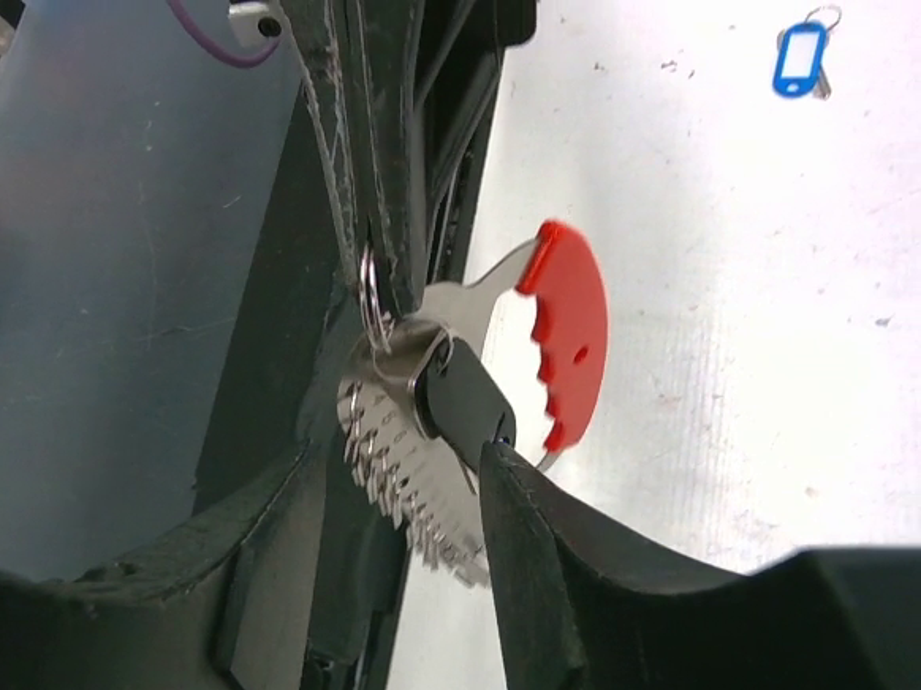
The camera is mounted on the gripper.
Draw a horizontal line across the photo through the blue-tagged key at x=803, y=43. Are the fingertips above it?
no

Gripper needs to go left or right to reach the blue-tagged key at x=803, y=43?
right

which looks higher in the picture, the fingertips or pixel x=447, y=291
pixel x=447, y=291

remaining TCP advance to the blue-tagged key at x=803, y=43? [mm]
301

